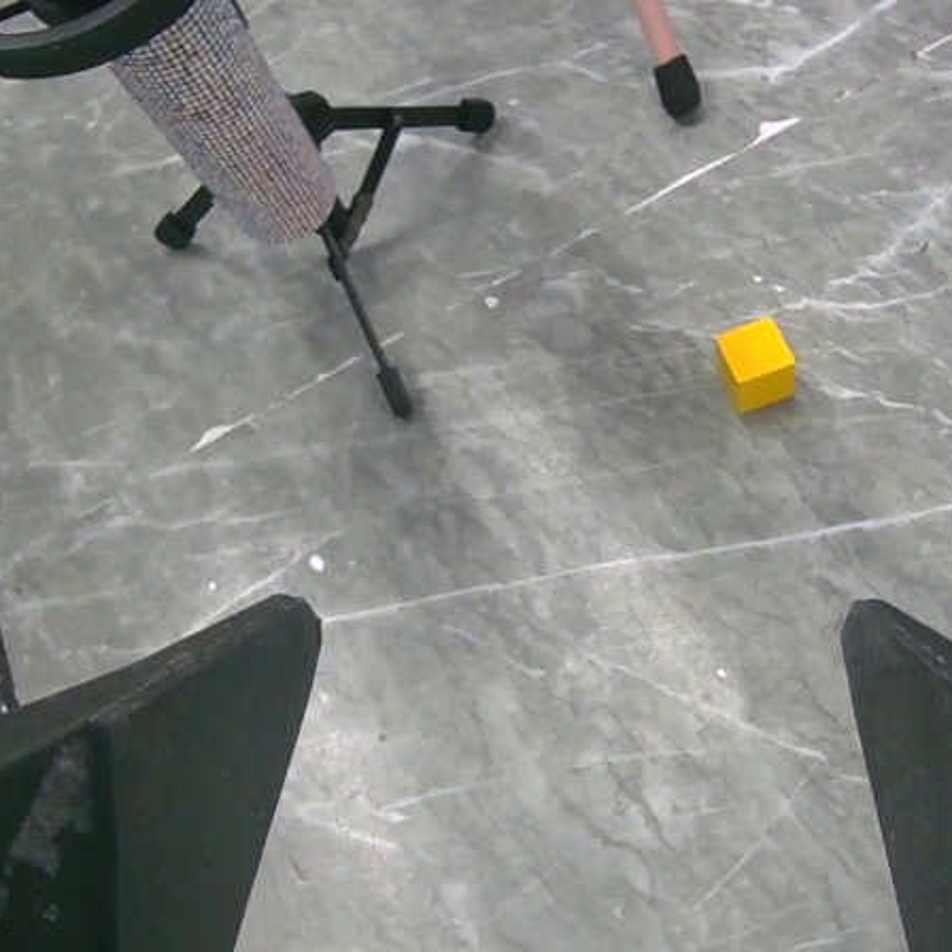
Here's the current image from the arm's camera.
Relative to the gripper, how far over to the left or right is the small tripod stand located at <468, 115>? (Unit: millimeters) 65 to the left
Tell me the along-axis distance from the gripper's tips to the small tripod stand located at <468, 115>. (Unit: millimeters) 364
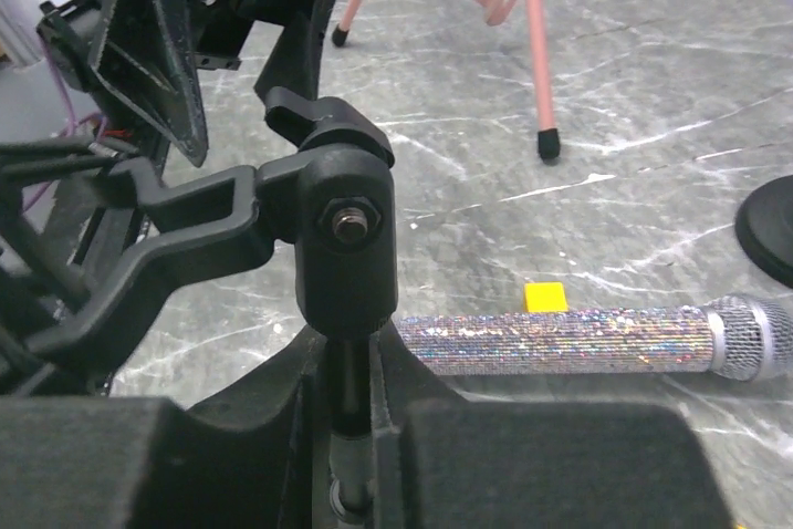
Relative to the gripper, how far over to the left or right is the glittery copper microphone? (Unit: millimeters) 206 to the right
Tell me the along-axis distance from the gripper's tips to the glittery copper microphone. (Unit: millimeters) 56
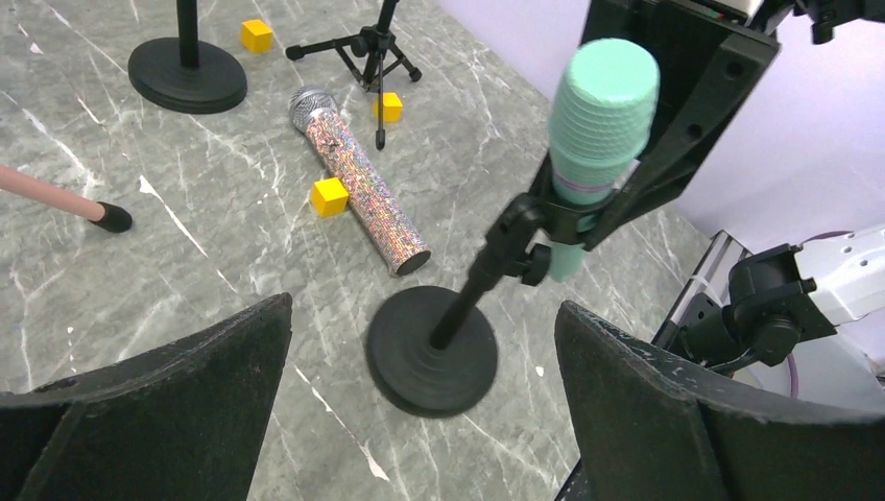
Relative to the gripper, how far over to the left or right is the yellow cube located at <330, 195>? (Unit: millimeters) 100 to the left
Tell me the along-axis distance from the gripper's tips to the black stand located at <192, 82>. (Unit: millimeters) 337
